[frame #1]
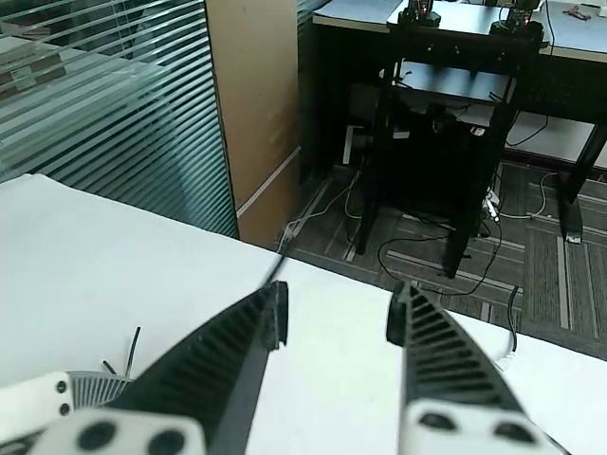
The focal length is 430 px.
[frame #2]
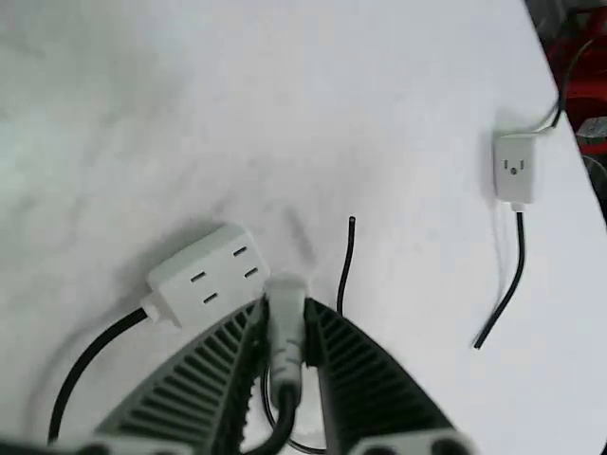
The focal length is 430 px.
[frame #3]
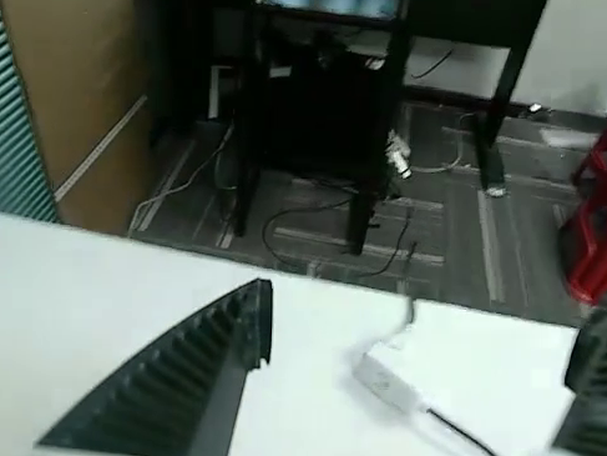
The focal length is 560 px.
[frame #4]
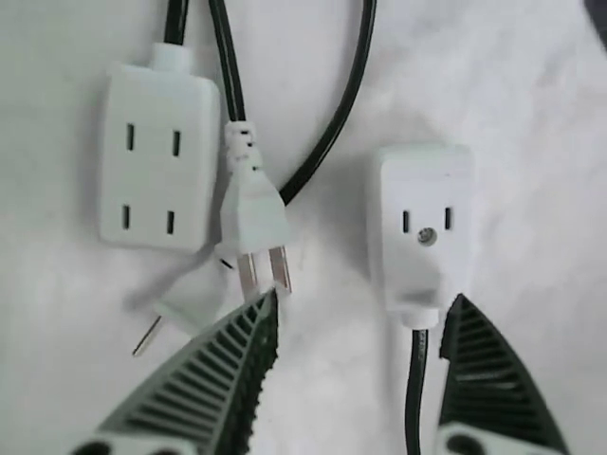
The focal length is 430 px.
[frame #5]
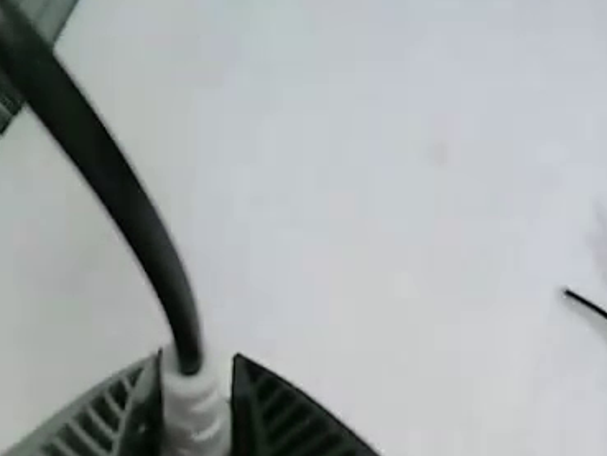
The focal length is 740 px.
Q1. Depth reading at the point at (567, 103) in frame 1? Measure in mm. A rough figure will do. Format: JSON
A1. {"estimate_mm": 1533}

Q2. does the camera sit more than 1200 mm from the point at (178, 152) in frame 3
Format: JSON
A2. {"estimate": true}

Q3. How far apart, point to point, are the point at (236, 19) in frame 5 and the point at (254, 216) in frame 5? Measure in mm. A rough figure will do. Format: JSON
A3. {"estimate_mm": 153}

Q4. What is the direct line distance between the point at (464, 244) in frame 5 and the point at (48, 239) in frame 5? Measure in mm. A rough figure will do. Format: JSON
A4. {"estimate_mm": 257}

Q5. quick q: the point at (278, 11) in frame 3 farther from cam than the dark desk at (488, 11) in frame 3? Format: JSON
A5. {"estimate": false}

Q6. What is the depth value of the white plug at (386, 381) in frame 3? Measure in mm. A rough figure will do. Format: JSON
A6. {"estimate_mm": 400}

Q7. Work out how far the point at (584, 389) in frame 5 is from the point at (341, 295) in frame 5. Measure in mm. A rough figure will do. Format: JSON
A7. {"estimate_mm": 122}

